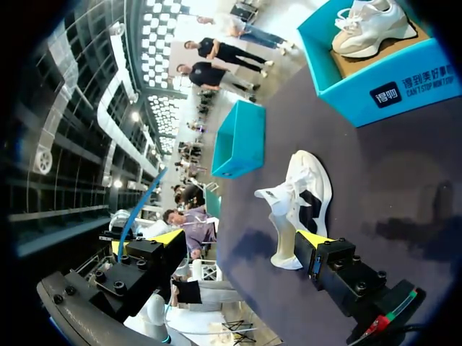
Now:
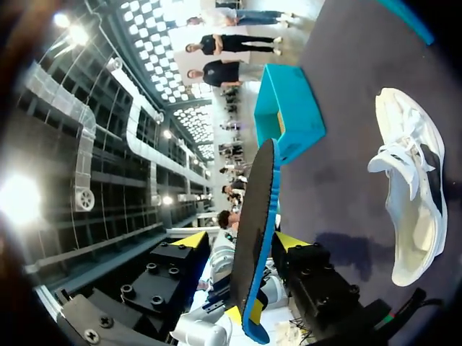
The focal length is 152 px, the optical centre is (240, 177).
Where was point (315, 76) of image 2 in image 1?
[270, 120]
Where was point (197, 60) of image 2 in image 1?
[190, 56]
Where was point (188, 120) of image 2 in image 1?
[159, 108]
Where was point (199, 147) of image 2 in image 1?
[161, 138]
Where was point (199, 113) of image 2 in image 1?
[172, 105]
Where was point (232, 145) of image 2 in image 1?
[193, 145]
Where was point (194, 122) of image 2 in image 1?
[164, 112]
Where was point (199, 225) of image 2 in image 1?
[142, 216]
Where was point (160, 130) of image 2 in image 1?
[130, 111]
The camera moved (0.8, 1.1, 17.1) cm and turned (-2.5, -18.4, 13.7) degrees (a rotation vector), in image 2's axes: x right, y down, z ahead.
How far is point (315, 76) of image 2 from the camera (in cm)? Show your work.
Match in image 1: (270, 120)
Lens distortion: too large to triangulate
Depth ~ 37.0 cm
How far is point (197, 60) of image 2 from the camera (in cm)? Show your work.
Match in image 1: (190, 56)
Lens distortion: too large to triangulate
Depth ~ 375.0 cm
